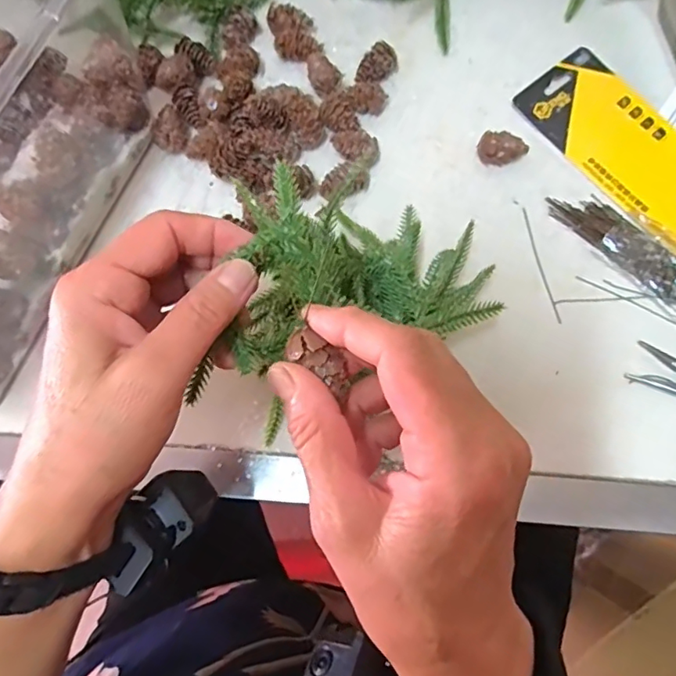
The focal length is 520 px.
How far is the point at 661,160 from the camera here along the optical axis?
0.380 m

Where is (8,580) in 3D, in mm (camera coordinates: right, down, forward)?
(-124, 91, 195)

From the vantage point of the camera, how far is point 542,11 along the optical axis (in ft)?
1.392

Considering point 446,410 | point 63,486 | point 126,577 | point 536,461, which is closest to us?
point 446,410

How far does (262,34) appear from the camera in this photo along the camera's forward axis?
1.396 feet

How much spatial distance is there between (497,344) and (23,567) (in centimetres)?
28.5

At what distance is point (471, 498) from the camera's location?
0.503 feet

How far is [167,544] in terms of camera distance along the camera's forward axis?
248 millimetres

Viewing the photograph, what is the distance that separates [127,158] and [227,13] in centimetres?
14.5

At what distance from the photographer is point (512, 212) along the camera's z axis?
376 mm

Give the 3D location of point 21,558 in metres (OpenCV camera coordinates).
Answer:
(-0.118, 0.082, 0.194)

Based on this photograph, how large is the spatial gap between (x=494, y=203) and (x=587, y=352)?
0.124m

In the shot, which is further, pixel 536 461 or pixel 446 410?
pixel 536 461

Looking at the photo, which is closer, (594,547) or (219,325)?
(219,325)

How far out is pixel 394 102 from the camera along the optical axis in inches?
15.93

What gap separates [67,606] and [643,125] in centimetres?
47.1

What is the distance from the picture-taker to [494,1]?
429 mm

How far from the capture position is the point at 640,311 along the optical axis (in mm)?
348

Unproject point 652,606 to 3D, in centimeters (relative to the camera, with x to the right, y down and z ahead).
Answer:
(42.8, 36.5, 70.9)

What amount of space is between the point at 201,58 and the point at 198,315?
29.8cm

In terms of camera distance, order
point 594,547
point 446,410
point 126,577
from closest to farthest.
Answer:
point 446,410, point 126,577, point 594,547

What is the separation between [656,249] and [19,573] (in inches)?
15.69

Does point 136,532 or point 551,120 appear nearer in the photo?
point 136,532
